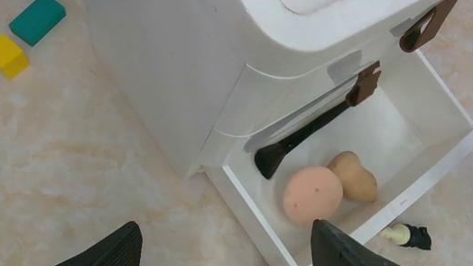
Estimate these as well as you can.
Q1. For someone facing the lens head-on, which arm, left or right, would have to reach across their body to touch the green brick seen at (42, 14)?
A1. Left

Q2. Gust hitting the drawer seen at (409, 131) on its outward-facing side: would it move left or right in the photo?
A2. Left

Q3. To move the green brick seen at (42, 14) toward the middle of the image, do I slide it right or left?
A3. Right

